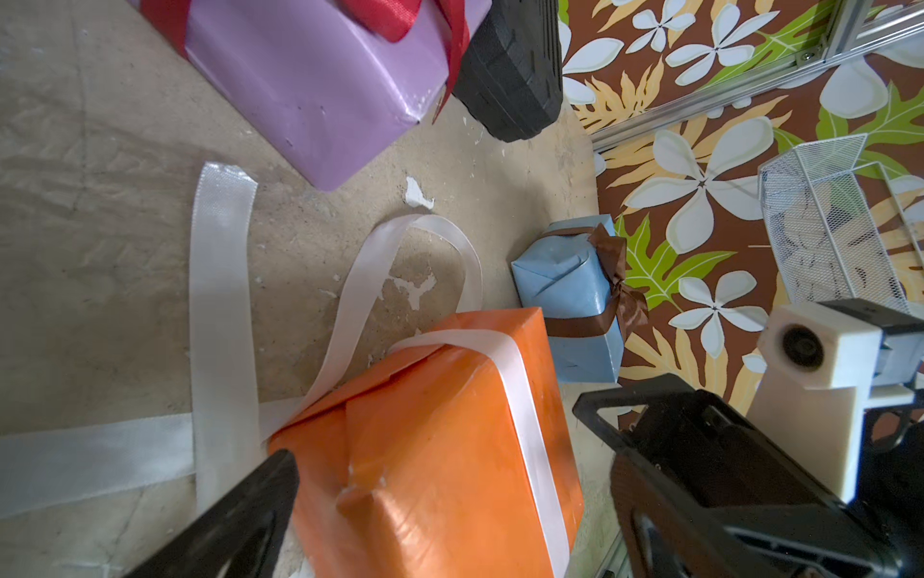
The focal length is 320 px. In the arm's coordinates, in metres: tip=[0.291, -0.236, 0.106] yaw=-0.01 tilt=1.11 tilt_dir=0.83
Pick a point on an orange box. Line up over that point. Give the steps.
Orange box: at (415, 498)
Where the gripper would land: (424, 462)
Error right in the picture ≈ -0.004 m
Error up in the picture ≈ -0.008 m
Picture right, in the arm's axes = (cos(yaw), sin(yaw)) = (cos(-0.01), sin(-0.01)) = (1.000, -0.010)
Picture up, in the arm's axes = (-sin(yaw), cos(yaw)) = (0.010, 1.000)
Move = error right × picture right + error up × picture up = -0.004 × (1.000, -0.010) + (-0.008) × (0.010, 1.000) = (-0.004, -0.008) m
New position = tip + move = (0.291, -0.236) + (-0.004, -0.008) = (0.287, -0.244) m
Distance to move = √((-0.004)² + (-0.008)²) = 0.009 m
Lined up before moving (within 0.02 m)? 0.009 < 0.02, so yes
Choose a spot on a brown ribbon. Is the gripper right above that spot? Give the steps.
Brown ribbon: at (627, 308)
Where the gripper would land: (424, 462)
Error right in the picture ≈ 0.315 m
Error up in the picture ≈ 0.095 m
Picture right, in the arm's axes = (cos(yaw), sin(yaw)) = (cos(-0.01), sin(-0.01)) = (1.000, -0.010)
Picture up, in the arm's axes = (-sin(yaw), cos(yaw)) = (0.010, 1.000)
Move = error right × picture right + error up × picture up = 0.315 × (1.000, -0.010) + 0.095 × (0.010, 1.000) = (0.316, 0.092) m
New position = tip + move = (0.291, -0.236) + (0.316, 0.092) = (0.607, -0.144) m
Distance to move = √(0.316² + 0.092²) = 0.329 m
Lined up (within 0.02 m)? 0.329 ≥ 0.02, so no
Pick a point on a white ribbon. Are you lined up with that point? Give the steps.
White ribbon: at (136, 450)
Where the gripper would land: (424, 462)
Error right in the picture ≈ -0.055 m
Error up in the picture ≈ 0.003 m
Picture right, in the arm's axes = (cos(yaw), sin(yaw)) = (cos(-0.01), sin(-0.01)) = (1.000, -0.010)
Picture up, in the arm's axes = (-sin(yaw), cos(yaw)) = (0.010, 1.000)
Move = error right × picture right + error up × picture up = -0.055 × (1.000, -0.010) + 0.003 × (0.010, 1.000) = (-0.055, 0.004) m
New position = tip + move = (0.291, -0.236) + (-0.055, 0.004) = (0.236, -0.232) m
Distance to move = √((-0.055)² + 0.004²) = 0.055 m
Lined up (within 0.02 m)? 0.055 ≥ 0.02, so no
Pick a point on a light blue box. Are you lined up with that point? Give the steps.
Light blue box: at (559, 278)
Where the gripper would land: (424, 462)
Error right in the picture ≈ 0.207 m
Error up in the picture ≈ 0.110 m
Picture right, in the arm's axes = (cos(yaw), sin(yaw)) = (cos(-0.01), sin(-0.01)) = (1.000, -0.010)
Picture up, in the arm's axes = (-sin(yaw), cos(yaw)) = (0.010, 1.000)
Move = error right × picture right + error up × picture up = 0.207 × (1.000, -0.010) + 0.110 × (0.010, 1.000) = (0.208, 0.108) m
New position = tip + move = (0.291, -0.236) + (0.208, 0.108) = (0.499, -0.128) m
Distance to move = √(0.208² + 0.108²) = 0.234 m
Lined up (within 0.02 m)? 0.234 ≥ 0.02, so no
